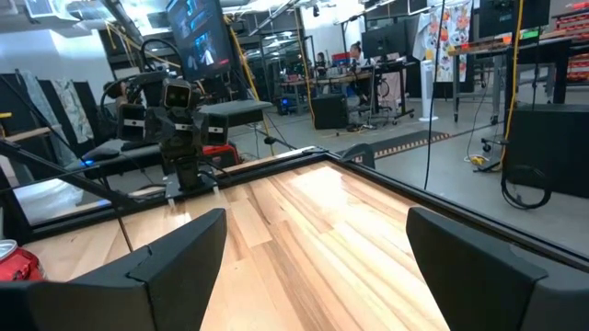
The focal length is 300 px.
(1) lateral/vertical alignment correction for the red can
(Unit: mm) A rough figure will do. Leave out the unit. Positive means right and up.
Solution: [-195, -79]
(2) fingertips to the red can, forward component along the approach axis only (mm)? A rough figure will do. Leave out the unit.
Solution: 68
